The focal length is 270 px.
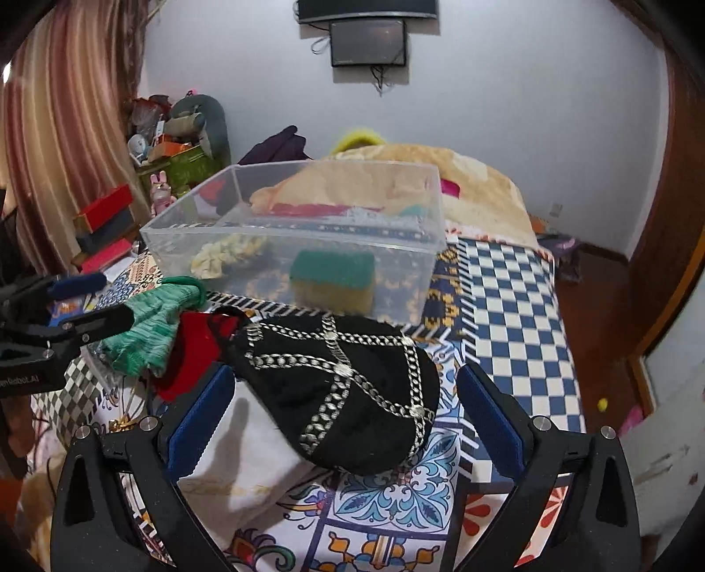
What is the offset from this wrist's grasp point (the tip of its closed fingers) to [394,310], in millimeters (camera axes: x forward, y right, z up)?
(62, 34, 23)

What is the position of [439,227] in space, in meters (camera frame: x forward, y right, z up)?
(0.158, 0.059, 0.040)

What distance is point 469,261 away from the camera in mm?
249

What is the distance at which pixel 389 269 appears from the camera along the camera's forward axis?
164 mm

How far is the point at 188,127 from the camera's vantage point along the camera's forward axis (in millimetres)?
1293

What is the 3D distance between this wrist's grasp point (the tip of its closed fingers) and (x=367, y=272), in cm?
6.5

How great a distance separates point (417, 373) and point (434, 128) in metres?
1.526

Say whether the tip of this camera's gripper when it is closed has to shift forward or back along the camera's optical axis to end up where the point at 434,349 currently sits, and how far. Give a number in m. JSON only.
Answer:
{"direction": "forward", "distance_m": 0.052}

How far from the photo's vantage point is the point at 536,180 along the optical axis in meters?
1.245

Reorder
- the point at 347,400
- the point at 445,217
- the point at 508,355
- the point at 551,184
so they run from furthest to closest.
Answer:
1. the point at 551,184
2. the point at 445,217
3. the point at 508,355
4. the point at 347,400

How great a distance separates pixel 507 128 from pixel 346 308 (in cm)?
157.8

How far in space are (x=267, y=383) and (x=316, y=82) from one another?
5.405 feet

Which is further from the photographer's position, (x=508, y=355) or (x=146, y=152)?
(x=146, y=152)

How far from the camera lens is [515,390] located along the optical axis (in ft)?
0.489

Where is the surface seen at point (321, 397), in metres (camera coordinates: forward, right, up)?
(0.107, -0.009, -0.044)

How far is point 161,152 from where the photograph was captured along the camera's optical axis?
1155mm

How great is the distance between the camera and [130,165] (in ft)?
4.008

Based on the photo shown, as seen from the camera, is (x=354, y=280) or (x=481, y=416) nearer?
(x=481, y=416)

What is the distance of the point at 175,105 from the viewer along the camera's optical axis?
1296mm

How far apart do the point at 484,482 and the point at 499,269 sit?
194 millimetres

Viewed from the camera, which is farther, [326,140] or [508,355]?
[326,140]

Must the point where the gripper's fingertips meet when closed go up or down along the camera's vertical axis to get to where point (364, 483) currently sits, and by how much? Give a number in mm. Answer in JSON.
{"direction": "down", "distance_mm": 66}

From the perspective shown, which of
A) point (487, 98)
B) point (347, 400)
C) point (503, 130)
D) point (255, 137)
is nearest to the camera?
point (347, 400)

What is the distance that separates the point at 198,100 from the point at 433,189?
186.9 cm

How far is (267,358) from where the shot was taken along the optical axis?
0.394 feet

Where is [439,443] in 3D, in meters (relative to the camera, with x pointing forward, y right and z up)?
(0.133, 0.055, -0.087)

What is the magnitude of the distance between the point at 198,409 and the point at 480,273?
0.807 ft
